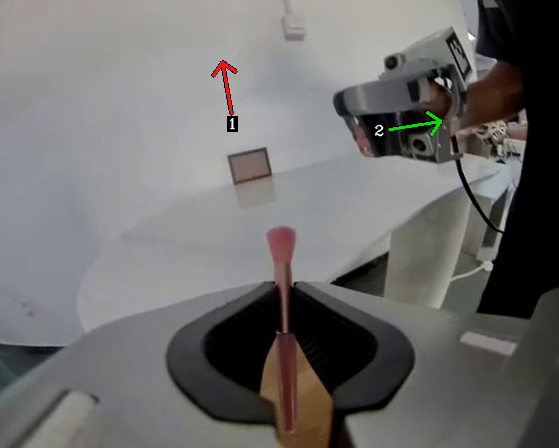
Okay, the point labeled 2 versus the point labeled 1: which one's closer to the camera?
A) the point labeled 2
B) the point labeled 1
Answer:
A
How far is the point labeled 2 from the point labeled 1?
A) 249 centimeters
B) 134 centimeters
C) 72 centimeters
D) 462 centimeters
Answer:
C
